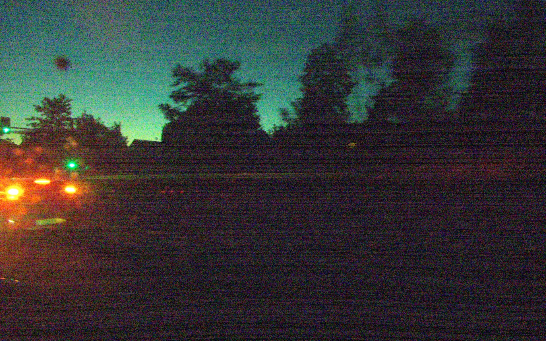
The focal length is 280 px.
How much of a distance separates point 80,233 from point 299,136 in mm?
14563

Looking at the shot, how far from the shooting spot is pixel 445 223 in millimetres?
9639

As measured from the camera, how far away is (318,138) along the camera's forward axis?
21.3 meters

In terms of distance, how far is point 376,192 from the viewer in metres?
13.4

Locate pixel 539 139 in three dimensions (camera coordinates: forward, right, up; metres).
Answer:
(13.08, 12.47, 1.62)

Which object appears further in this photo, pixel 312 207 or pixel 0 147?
pixel 0 147

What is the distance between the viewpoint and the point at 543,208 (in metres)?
9.86

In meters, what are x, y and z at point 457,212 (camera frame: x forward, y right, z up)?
(10.63, 7.01, -1.35)

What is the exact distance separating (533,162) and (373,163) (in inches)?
286

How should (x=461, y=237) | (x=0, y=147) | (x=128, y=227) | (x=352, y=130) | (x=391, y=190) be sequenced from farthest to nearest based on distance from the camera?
1. (x=0, y=147)
2. (x=352, y=130)
3. (x=391, y=190)
4. (x=128, y=227)
5. (x=461, y=237)

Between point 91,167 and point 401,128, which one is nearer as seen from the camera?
point 401,128

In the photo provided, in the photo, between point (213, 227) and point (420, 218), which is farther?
point (420, 218)

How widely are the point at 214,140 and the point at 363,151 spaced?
45.2ft

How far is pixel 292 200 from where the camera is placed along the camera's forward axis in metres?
14.6

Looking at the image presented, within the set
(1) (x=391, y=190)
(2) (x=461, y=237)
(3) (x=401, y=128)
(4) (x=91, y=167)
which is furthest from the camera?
(4) (x=91, y=167)

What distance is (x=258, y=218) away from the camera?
10.4 m

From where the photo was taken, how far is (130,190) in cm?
2239

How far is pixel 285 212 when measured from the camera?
12.4m

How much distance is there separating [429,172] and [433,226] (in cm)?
734

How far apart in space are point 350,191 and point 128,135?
1256 inches

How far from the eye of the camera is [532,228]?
8.88 metres

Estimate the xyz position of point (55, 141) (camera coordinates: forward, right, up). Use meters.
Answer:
(41.89, -32.66, 4.93)

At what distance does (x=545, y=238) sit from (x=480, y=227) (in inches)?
67.1
